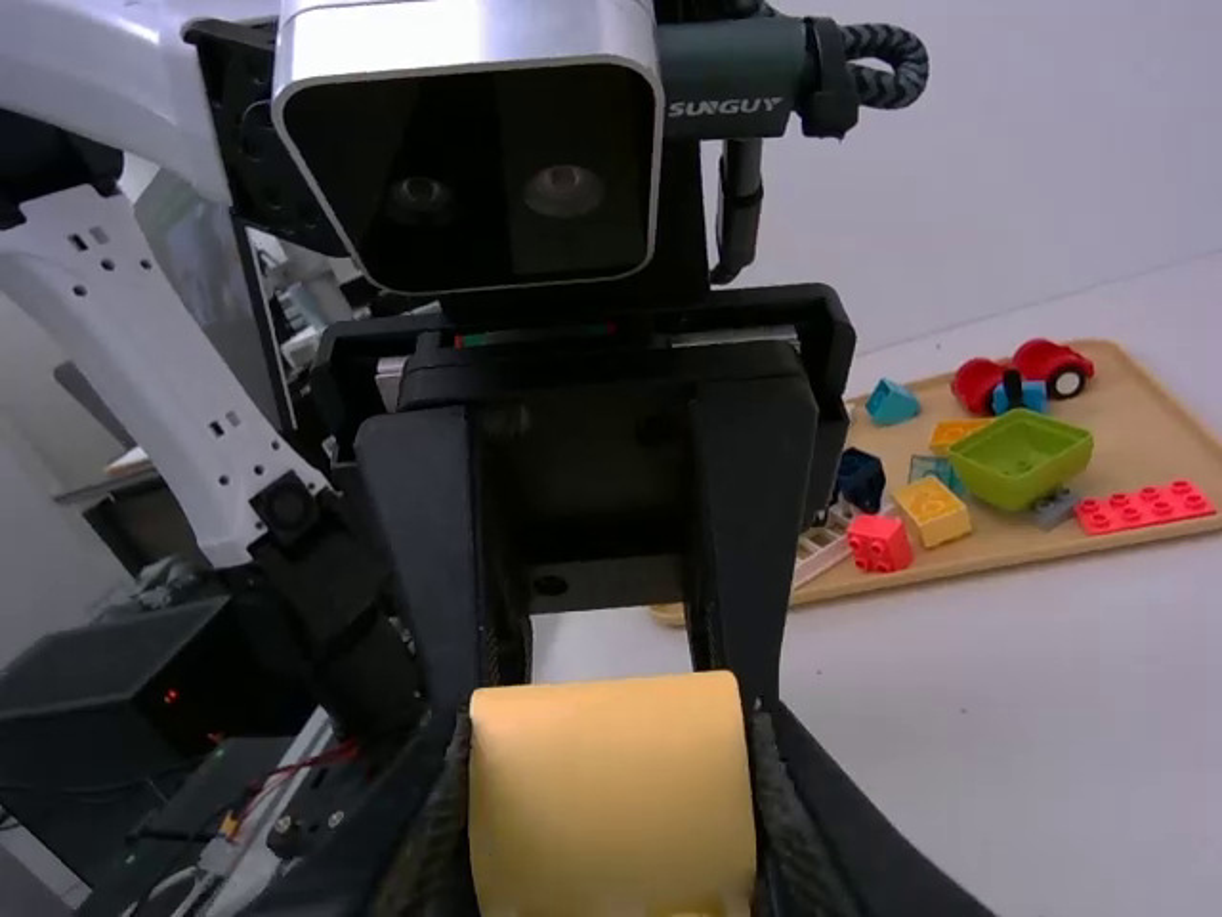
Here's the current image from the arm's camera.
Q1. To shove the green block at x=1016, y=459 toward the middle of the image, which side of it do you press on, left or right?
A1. right

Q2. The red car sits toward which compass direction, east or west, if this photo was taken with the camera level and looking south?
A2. west

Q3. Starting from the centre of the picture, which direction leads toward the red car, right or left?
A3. right

